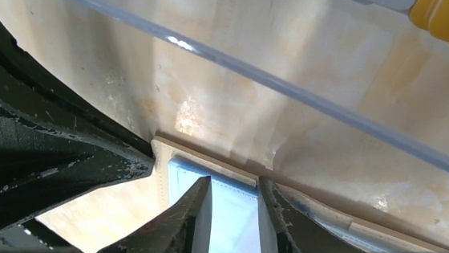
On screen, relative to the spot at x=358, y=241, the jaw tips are higher.
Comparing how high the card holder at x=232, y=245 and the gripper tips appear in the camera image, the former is lower.
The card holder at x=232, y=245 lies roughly 5.2 centimetres from the fingertips.
